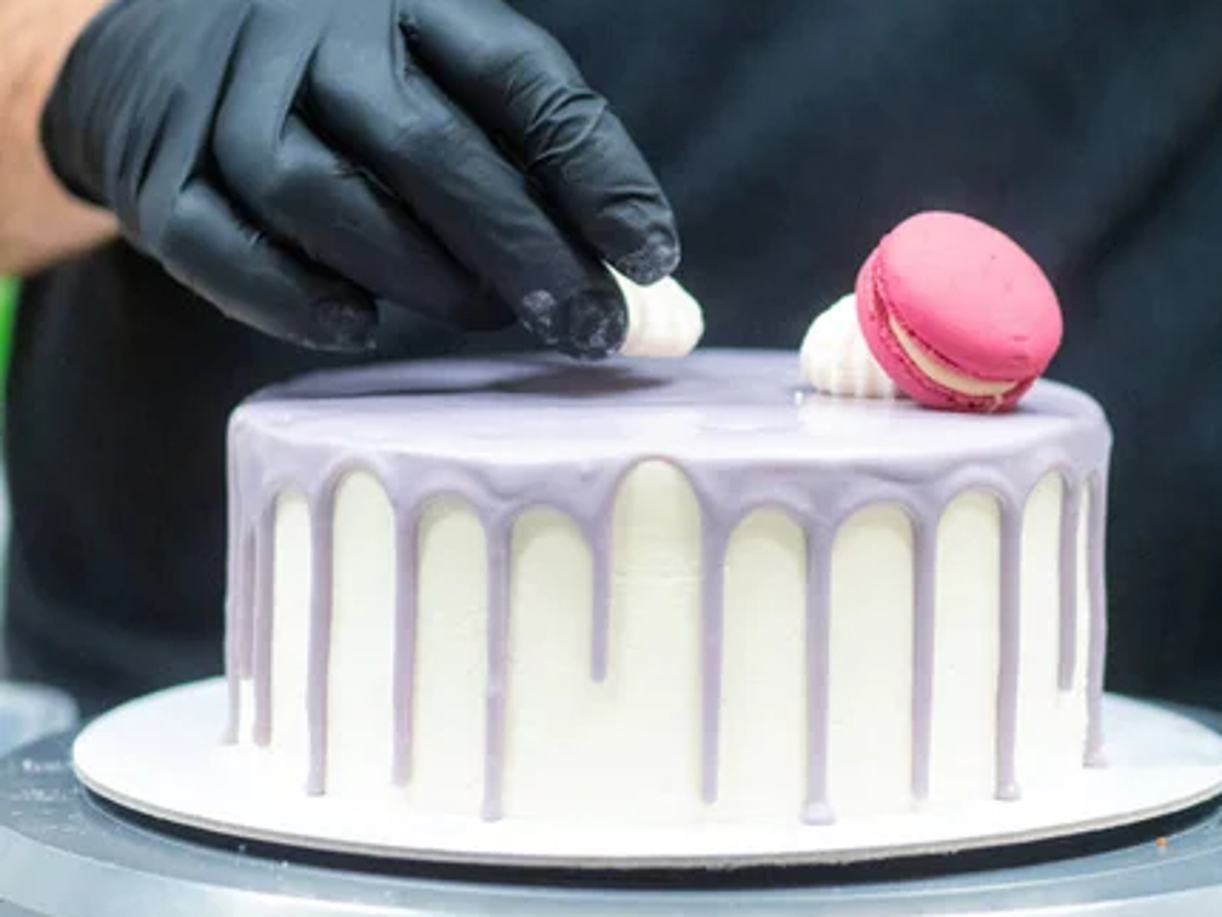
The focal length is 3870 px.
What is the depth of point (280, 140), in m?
0.857
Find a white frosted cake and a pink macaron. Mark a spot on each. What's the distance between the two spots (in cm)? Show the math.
White frosted cake: pixel (665, 590), depth ≈ 82.0 cm
Pink macaron: pixel (958, 314), depth ≈ 87.3 cm
Gap across the image ≈ 8.7 cm
Depth gap = 87.3 − 82.0 = 5.3 cm
Straight-line distance = √(gap across the image² + depth gap²) = √(8.7² + 5.3²) = 10.2 cm
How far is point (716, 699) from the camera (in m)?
0.820
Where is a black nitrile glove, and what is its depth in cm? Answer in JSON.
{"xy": [357, 146], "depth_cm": 86.0}
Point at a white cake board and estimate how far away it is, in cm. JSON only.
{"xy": [269, 810], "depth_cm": 79.8}
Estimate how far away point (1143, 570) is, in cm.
104.9
